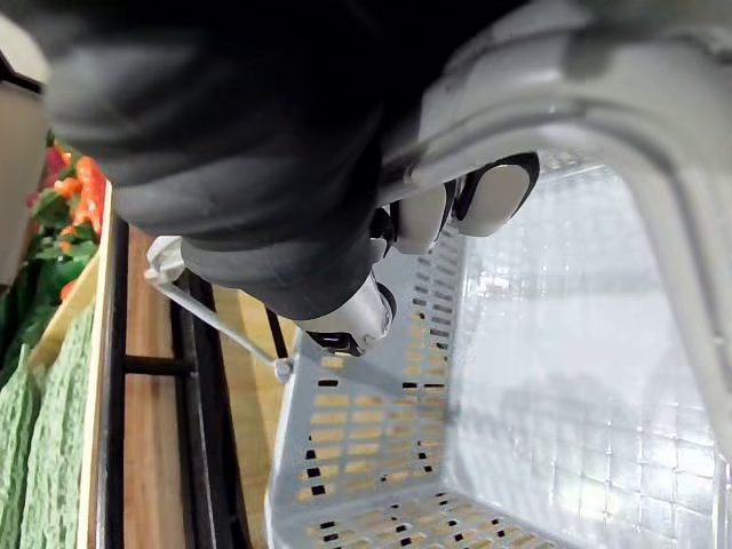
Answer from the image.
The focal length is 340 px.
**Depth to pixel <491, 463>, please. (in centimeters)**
30.3 centimeters

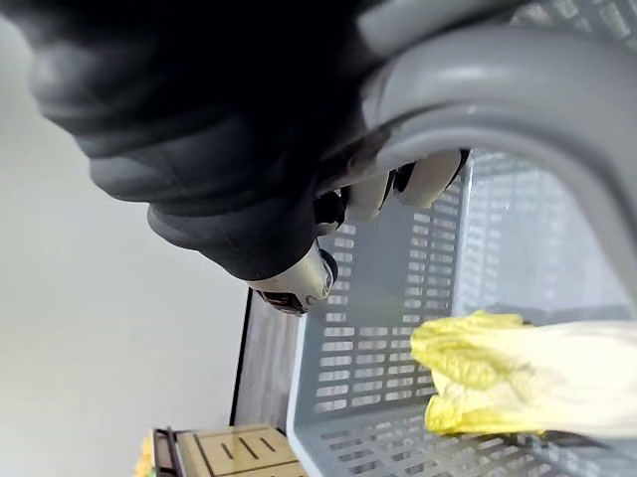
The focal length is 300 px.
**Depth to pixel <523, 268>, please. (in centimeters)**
28.8 centimeters

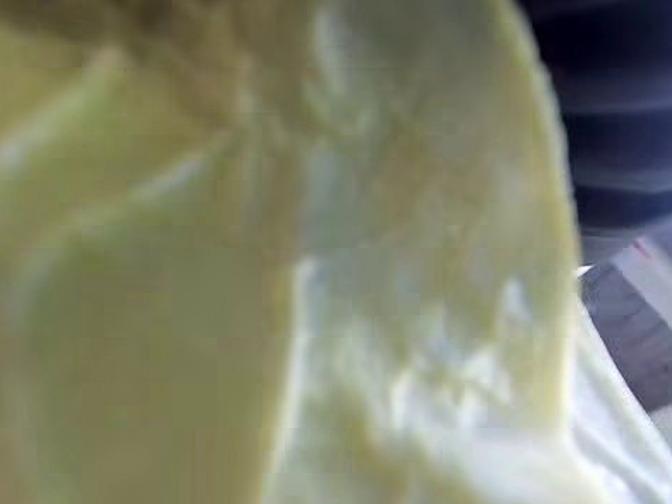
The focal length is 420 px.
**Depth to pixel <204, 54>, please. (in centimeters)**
7.1 centimeters

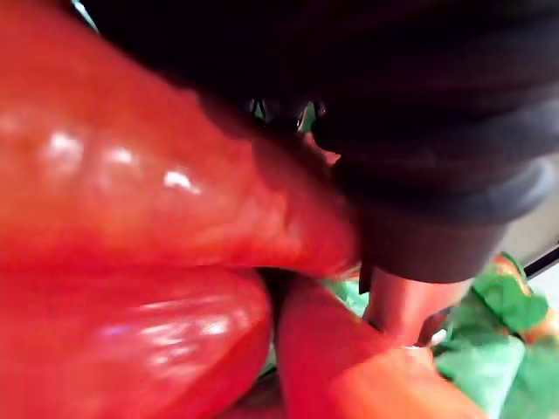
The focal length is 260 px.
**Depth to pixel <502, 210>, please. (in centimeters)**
4.5 centimeters

